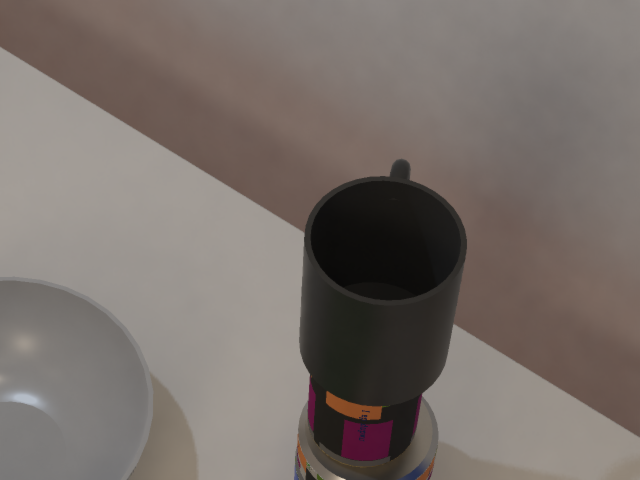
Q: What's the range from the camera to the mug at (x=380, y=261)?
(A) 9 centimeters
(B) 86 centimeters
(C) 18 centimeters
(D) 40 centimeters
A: B
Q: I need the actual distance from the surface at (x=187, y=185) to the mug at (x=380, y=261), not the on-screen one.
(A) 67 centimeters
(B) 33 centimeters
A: B
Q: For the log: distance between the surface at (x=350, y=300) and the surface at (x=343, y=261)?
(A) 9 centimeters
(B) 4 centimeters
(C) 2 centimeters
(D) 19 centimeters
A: A
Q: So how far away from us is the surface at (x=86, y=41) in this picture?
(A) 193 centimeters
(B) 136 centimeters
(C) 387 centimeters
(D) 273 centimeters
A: B
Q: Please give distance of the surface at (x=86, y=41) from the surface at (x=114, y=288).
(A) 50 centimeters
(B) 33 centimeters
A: B
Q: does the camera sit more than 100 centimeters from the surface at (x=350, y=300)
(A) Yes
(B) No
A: B
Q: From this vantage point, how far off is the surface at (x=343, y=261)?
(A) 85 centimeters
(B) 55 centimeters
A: A
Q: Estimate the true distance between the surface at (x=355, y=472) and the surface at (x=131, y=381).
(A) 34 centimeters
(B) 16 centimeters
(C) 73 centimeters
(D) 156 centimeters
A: B
